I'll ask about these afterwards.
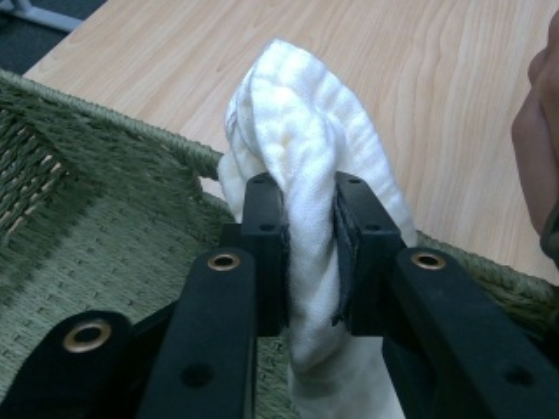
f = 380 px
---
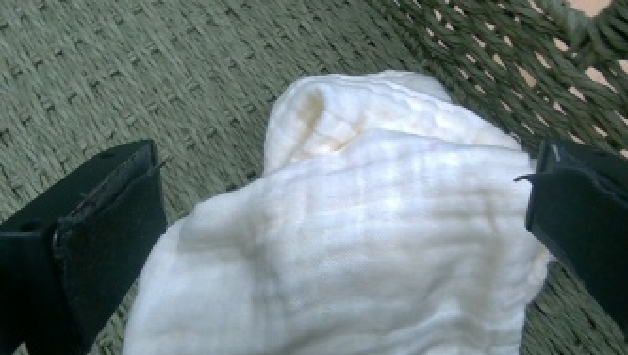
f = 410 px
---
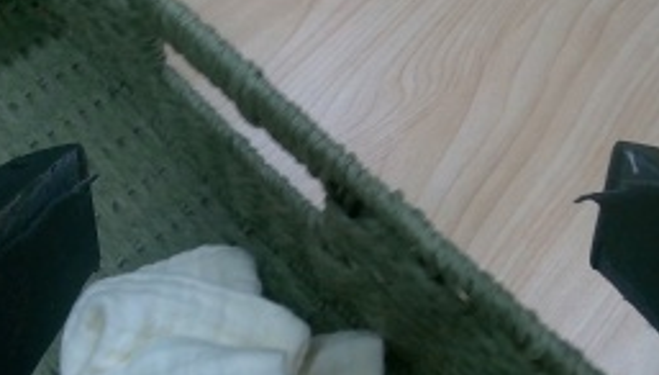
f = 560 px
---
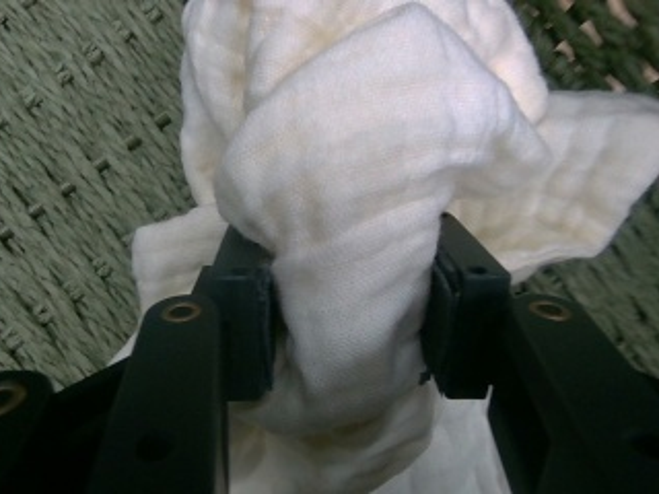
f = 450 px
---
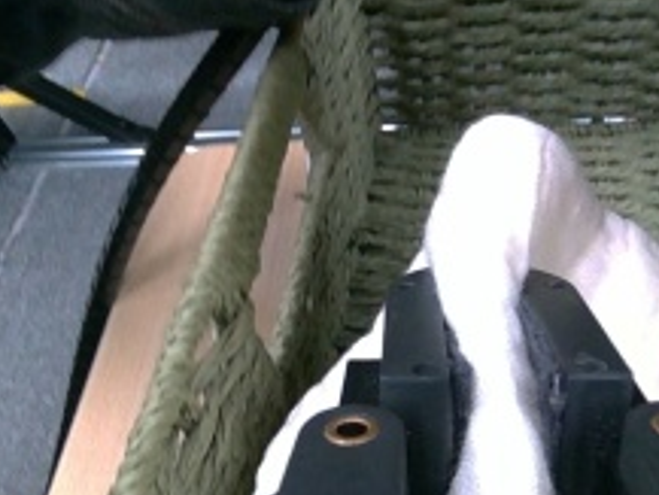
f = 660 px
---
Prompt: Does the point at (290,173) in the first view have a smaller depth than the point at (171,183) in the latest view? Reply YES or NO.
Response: YES

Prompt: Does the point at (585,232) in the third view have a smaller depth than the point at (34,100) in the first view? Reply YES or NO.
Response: NO

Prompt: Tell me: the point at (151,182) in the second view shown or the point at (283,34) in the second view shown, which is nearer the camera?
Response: the point at (151,182) in the second view shown

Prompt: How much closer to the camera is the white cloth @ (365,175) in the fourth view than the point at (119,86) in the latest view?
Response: 139.4 cm

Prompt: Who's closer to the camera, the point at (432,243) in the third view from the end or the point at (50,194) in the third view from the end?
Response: the point at (50,194) in the third view from the end

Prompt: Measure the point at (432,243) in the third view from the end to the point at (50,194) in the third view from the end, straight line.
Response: 7.8 cm

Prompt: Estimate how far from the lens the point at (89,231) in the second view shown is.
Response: 6.7 cm

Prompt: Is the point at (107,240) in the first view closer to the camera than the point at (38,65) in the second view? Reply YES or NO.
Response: NO

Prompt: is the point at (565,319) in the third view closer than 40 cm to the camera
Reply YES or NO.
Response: YES

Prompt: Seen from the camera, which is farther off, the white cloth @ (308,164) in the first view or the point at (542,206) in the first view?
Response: the point at (542,206) in the first view

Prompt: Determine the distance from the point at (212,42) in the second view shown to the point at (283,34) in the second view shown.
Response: 3.3 cm

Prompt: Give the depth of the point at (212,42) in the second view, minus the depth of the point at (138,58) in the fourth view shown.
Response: 6.8 cm

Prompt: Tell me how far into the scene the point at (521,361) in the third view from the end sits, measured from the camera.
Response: 12.4 cm

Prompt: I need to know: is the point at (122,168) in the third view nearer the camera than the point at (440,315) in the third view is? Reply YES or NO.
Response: NO

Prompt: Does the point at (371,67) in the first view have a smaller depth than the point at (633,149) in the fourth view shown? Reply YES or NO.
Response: NO

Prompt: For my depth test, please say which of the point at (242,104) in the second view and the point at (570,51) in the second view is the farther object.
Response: the point at (242,104) in the second view

